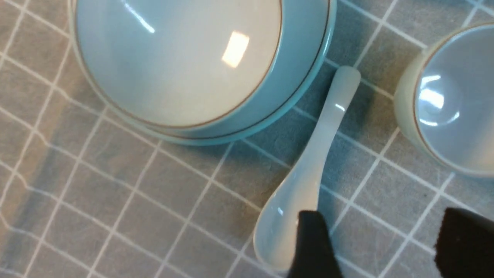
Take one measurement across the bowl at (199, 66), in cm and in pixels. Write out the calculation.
Actual size ~ 14.9 cm
Edge pixels: (83, 72), (317, 72)
Size in pixels = 317 - 83 = 234 px
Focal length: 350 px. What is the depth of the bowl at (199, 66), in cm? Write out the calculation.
Depth = focal length * actual size / size in pixels = 350 * 14.9 / 234 = 22.3 cm
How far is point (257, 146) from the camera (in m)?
0.260
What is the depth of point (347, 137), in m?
0.252
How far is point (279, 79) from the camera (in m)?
0.236
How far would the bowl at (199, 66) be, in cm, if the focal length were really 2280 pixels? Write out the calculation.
Depth = focal length * actual size / size in pixels = 2280 * 14.9 / 234 = 145.2 cm
